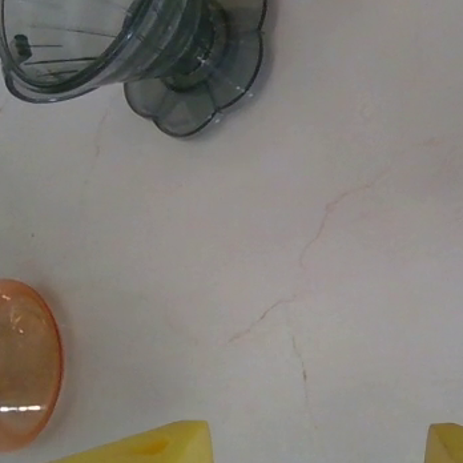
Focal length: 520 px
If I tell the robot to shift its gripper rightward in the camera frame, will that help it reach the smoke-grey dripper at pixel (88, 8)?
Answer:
No
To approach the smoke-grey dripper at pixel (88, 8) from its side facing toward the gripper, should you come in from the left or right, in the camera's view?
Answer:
Right
